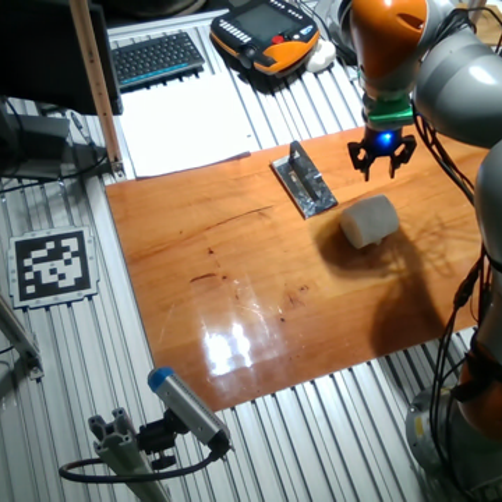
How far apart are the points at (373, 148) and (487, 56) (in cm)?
39.9
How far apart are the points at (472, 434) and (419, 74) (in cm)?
55.1
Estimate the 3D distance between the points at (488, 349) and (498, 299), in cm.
8.2
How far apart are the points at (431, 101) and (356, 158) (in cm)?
37.2
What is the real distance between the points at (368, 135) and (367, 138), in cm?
1.0
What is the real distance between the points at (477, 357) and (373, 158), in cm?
48.5
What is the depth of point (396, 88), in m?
1.096
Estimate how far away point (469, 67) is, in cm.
87.3
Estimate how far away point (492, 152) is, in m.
0.801
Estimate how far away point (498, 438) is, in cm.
96.1
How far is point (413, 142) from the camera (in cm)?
125.8
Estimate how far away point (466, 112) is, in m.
0.874
